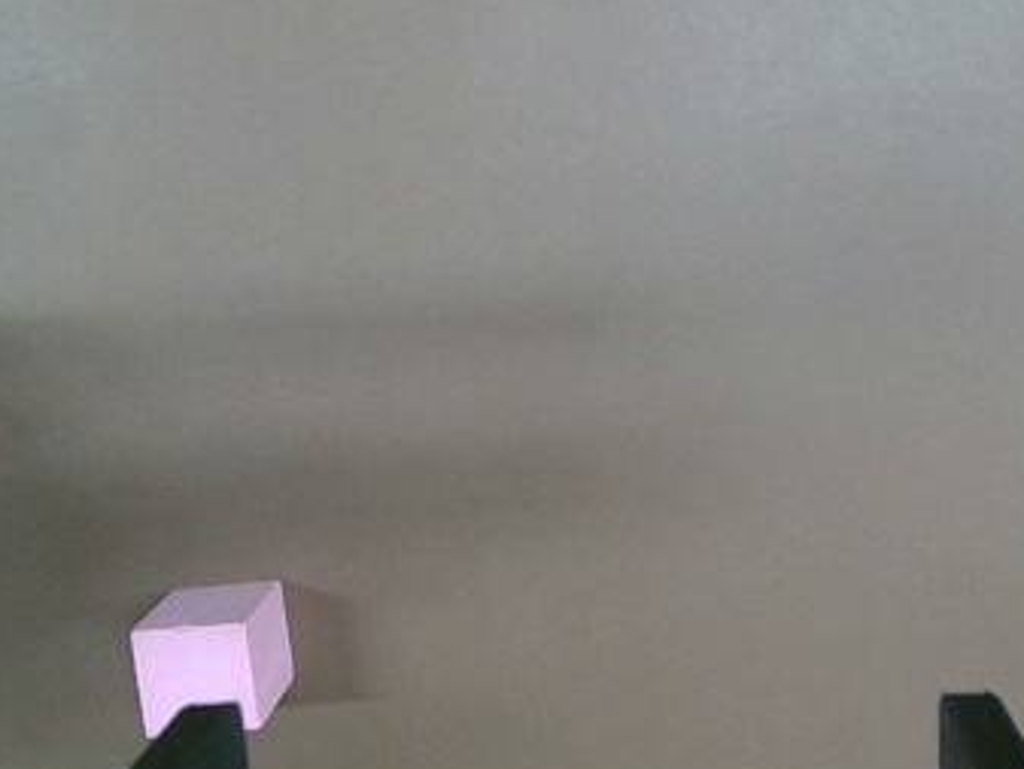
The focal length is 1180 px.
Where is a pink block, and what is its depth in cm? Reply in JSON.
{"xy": [214, 645], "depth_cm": 60.1}
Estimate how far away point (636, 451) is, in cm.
65.4
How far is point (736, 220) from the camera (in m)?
0.64
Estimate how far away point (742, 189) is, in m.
0.63
